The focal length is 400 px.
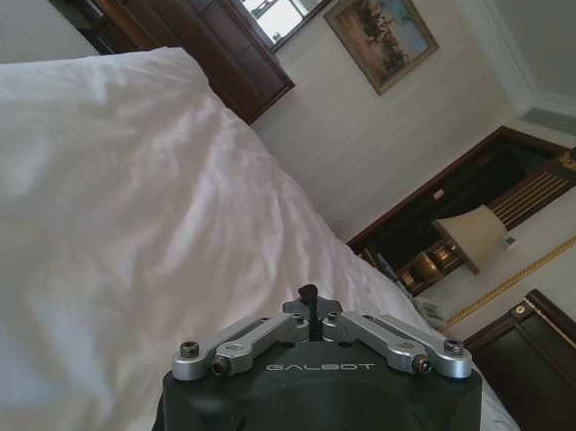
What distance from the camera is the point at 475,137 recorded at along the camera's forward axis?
3.59 meters

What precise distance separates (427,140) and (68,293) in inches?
143.68

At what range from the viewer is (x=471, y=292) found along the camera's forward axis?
2501mm

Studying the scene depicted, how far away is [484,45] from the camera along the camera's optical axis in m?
3.26

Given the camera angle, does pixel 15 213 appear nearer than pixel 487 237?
Yes

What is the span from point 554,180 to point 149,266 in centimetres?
301.4

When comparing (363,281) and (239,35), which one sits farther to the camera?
(239,35)

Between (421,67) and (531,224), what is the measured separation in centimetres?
156.4

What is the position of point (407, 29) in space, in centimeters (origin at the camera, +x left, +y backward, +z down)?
(-95.3, -315.7, -149.2)

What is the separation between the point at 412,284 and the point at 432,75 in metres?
1.84

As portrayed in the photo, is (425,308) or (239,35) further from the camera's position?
(239,35)

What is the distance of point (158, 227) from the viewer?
453 mm

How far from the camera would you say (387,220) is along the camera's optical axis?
3.71m

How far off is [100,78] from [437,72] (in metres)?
3.32

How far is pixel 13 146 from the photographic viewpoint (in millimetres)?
307

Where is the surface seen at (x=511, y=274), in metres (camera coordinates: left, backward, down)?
(-1.363, -2.403, 0.362)

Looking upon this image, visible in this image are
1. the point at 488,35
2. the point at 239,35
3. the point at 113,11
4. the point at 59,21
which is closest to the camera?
the point at 59,21

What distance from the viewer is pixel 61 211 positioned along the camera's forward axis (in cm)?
32.1

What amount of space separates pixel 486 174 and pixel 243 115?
7.381 feet

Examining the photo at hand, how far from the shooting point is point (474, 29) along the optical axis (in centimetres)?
320.5

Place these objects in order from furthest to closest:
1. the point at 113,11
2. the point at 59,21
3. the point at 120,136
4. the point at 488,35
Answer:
1. the point at 488,35
2. the point at 113,11
3. the point at 59,21
4. the point at 120,136

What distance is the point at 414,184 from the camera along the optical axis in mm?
3729

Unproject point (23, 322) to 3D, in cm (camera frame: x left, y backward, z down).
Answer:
(16.1, -23.8, 6.5)
